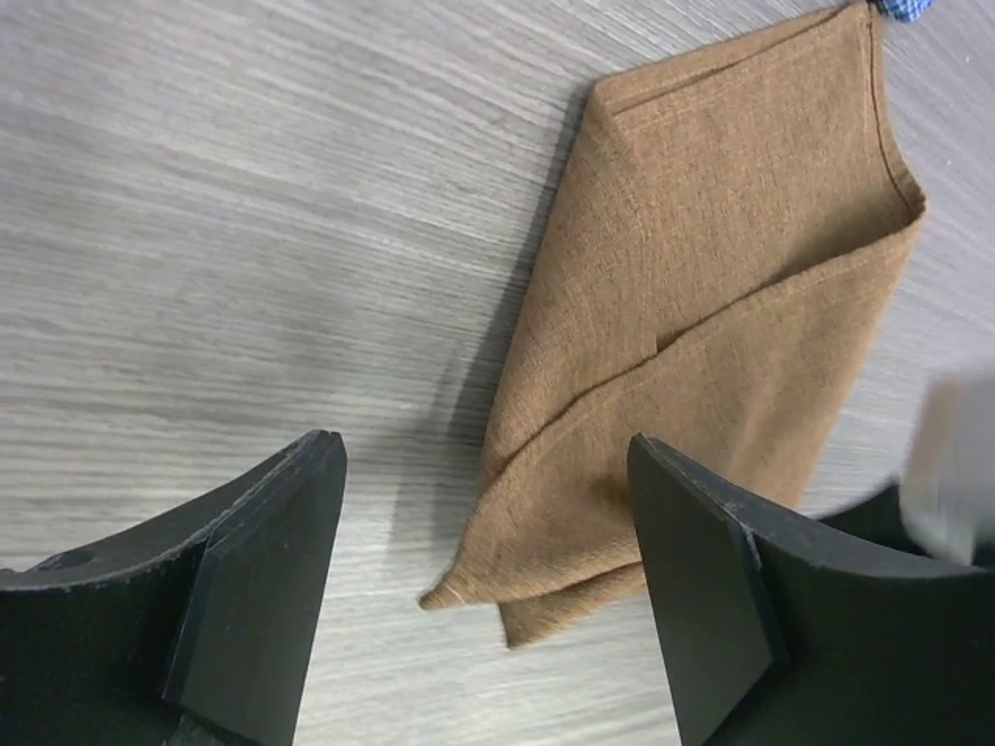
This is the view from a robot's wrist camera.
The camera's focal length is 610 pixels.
claw tip to the cloth seen at x=740, y=205 distance ... 204 millimetres
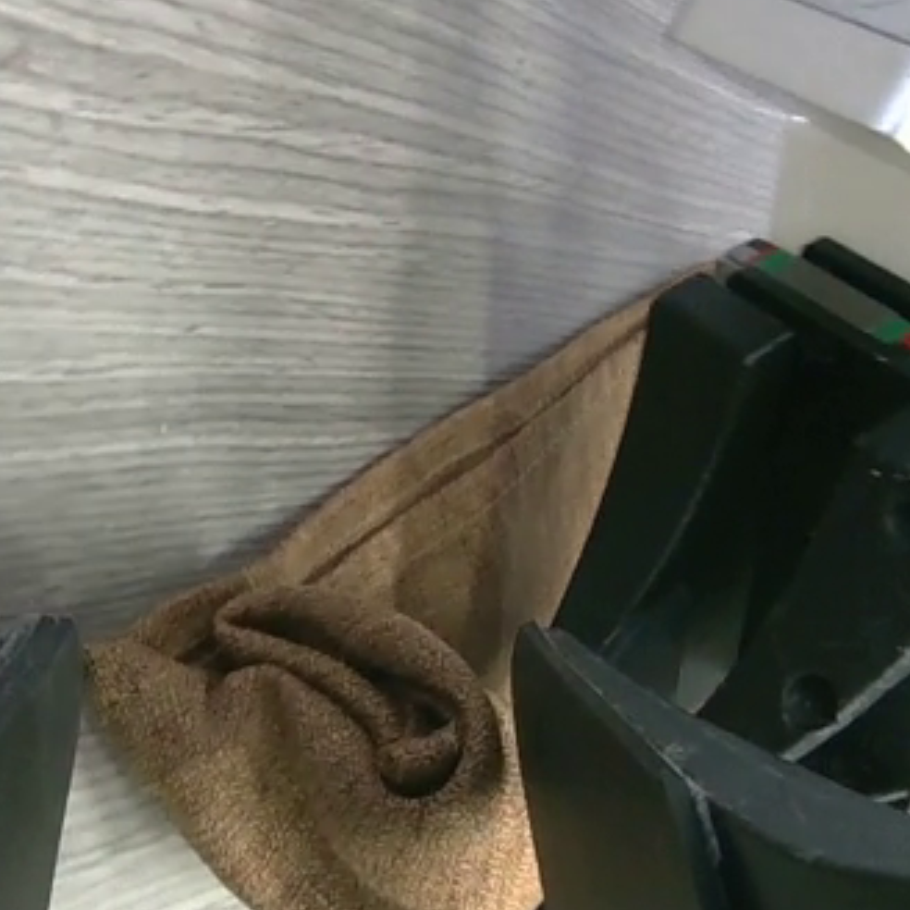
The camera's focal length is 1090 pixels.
claw tip to the cloth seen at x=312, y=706 distance ... 20 millimetres
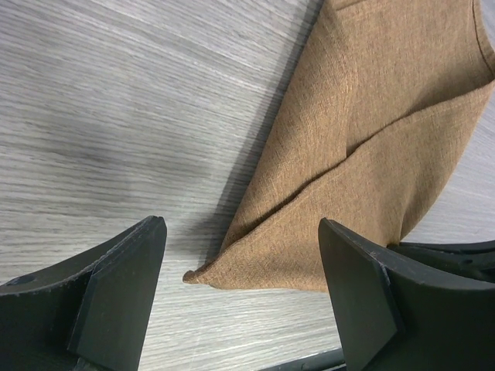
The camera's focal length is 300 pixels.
claw tip to the cloth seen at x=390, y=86 distance ... 196 millimetres
